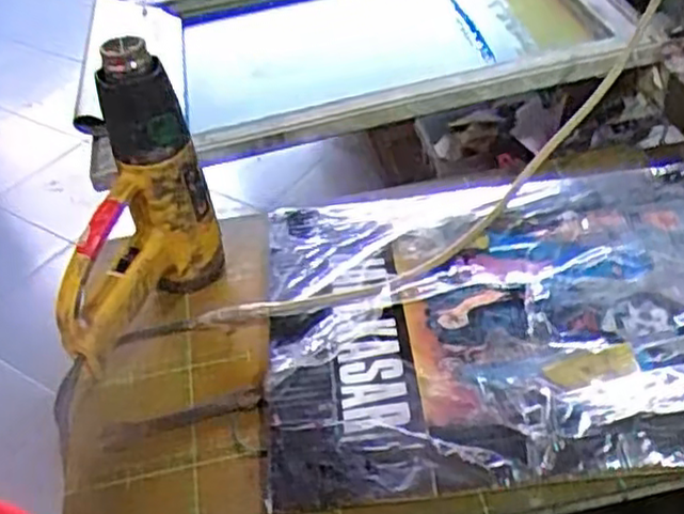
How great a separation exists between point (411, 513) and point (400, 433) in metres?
0.060

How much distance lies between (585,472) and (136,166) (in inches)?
16.49

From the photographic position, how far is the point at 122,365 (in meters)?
0.670

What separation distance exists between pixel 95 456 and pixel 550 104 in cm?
73.9

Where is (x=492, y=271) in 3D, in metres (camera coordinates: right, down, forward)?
(0.136, 0.014, 0.695)

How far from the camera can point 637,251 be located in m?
0.690

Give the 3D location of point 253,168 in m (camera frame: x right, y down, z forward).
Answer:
(-0.239, -0.240, 2.103)

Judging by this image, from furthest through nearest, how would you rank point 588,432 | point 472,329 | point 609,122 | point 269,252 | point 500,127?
point 500,127 → point 609,122 → point 269,252 → point 472,329 → point 588,432

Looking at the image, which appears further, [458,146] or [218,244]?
[458,146]

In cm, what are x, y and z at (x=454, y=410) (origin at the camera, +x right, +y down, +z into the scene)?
(8.6, 11.8, 59.0)

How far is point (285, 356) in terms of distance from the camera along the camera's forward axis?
2.084 ft

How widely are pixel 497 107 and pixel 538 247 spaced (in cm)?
92.3

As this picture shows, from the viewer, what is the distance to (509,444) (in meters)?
0.553

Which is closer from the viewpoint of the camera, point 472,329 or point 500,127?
point 472,329

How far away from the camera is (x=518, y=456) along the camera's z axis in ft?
1.798

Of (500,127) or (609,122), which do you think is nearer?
(609,122)

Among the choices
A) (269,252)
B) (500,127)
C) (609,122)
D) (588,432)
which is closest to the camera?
(588,432)

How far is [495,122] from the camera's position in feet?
5.293

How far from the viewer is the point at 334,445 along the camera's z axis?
577 mm

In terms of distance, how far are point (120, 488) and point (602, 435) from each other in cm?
36.0

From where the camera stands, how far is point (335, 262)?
718 mm

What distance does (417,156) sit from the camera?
5.916 ft

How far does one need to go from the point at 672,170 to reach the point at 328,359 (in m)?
0.410
